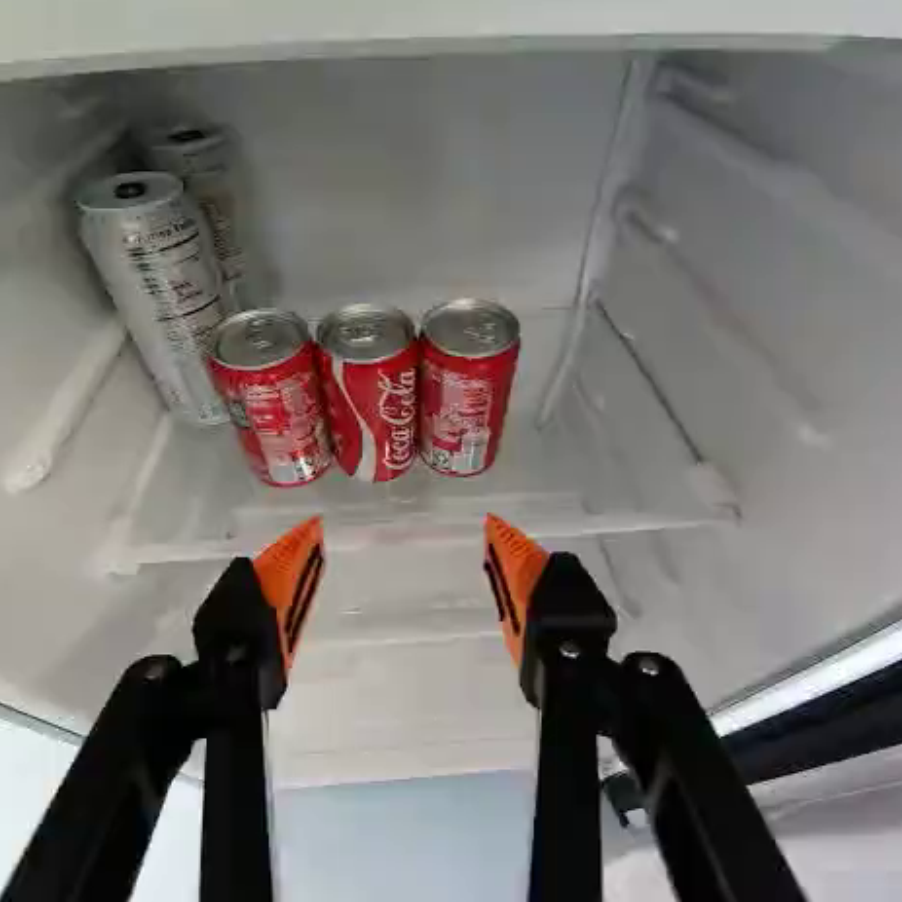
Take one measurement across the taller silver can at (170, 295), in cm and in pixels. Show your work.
True span: about 6.7 cm
Endpoints: (122, 321), (221, 270)
Span in the image = sqrt((221 - 122)^2 + (321 - 270)^2) = 111 px
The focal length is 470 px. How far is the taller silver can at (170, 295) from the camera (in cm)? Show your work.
Distance = focal length * true span / span in the image = 470 * 6.7 / 111 = 28.4 cm
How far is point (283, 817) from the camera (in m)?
0.513
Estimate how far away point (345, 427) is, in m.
0.291
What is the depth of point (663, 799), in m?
0.100
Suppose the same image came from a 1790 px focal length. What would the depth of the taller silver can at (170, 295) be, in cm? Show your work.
Distance = focal length * true span / span in the image = 1790 * 6.7 / 111 = 108.0 cm
